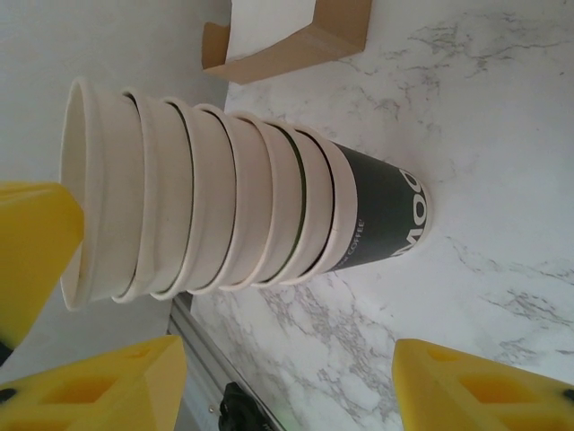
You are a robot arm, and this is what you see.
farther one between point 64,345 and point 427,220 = point 64,345
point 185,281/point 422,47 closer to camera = point 185,281
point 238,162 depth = 0.128 m
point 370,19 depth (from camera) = 0.293 m
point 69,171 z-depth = 0.148 m
